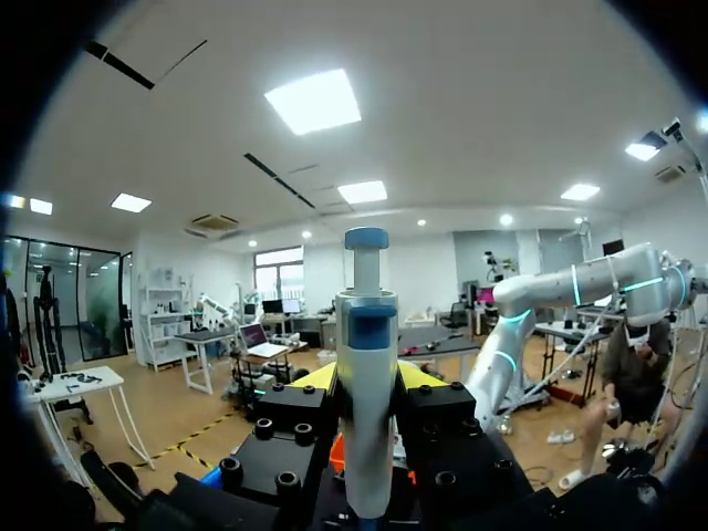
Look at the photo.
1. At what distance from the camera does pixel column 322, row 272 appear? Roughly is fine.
567 centimeters
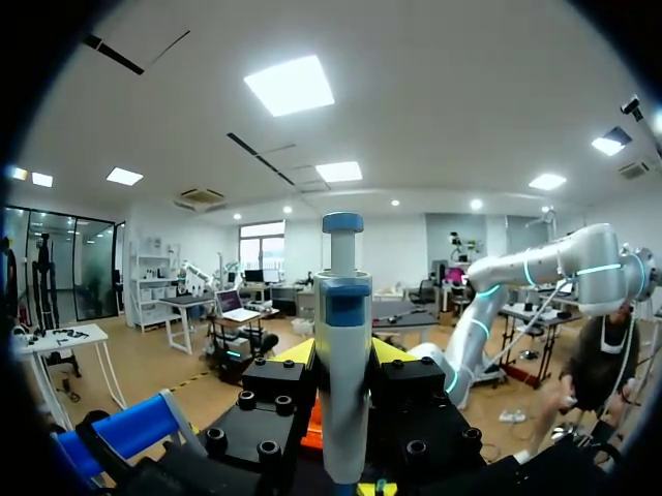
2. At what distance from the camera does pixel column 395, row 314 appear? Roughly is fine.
204 centimeters
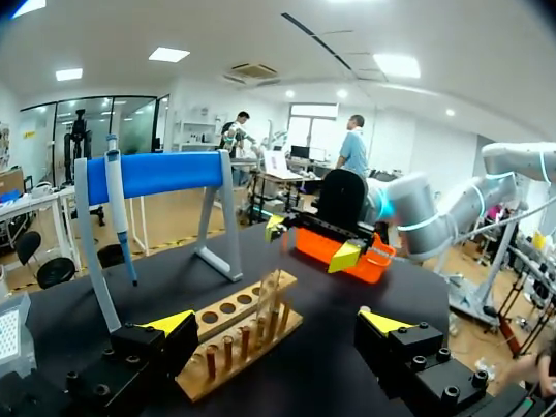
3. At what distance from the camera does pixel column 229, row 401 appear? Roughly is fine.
19 centimeters
